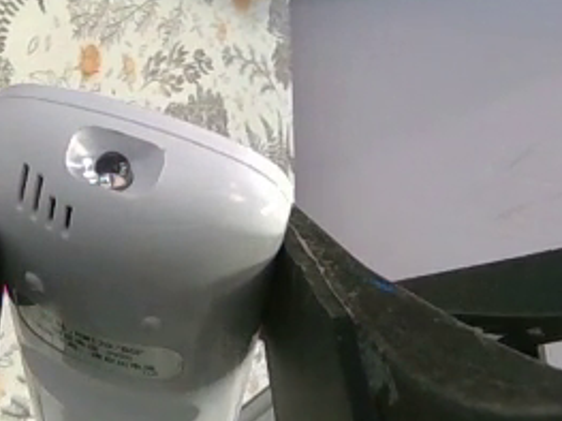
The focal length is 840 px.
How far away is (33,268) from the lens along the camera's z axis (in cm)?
12.4

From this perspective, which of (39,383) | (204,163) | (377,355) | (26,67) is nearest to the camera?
(377,355)

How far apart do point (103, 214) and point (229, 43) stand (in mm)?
575

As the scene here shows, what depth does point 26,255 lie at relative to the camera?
12.2 centimetres

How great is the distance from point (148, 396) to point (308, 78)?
72.4 centimetres

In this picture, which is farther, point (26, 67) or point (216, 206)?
point (26, 67)

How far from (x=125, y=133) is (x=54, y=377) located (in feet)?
0.185

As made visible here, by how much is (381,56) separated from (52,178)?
28.79 inches

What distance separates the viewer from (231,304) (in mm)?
125

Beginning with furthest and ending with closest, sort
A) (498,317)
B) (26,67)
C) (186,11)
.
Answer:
(186,11), (26,67), (498,317)

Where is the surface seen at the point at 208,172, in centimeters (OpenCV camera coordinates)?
(-1.0, -0.5, 11.1)

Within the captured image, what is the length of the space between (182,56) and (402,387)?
54.8 cm

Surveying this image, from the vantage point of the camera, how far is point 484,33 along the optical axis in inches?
30.76

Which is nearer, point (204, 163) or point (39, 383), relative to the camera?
point (204, 163)

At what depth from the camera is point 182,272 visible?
0.385ft

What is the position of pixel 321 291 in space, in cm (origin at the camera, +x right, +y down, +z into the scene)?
(0.4, 0.9, 10.2)

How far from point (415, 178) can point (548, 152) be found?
0.386 ft

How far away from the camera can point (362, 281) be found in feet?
0.349

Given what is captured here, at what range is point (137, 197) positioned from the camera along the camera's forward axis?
4.34 inches

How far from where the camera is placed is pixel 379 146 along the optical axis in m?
0.833

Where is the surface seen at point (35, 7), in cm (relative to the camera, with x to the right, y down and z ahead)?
(-13.4, -11.1, 43.9)

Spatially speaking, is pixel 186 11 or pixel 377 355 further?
pixel 186 11

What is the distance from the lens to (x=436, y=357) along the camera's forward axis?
0.083 meters
